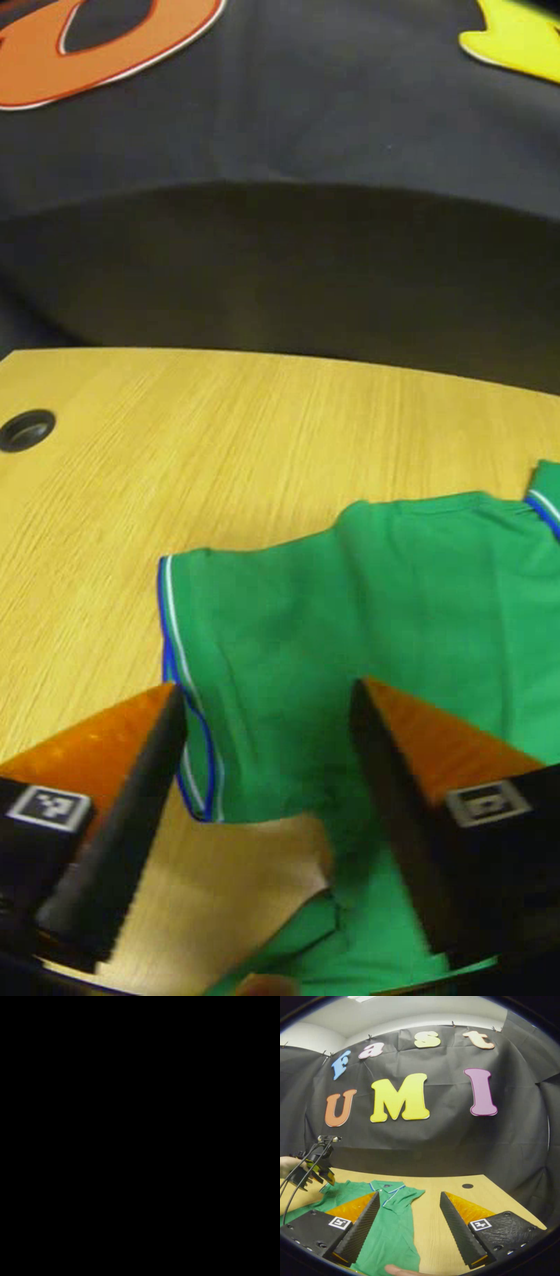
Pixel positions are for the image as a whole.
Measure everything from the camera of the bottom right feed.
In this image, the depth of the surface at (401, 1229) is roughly 0.241 m.
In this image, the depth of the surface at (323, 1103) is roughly 0.780 m.
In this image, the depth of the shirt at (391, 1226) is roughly 0.253 m.
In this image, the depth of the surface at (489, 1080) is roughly 0.551 m.
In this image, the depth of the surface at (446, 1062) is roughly 0.637 m.
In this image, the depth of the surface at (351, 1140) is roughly 0.710 m.
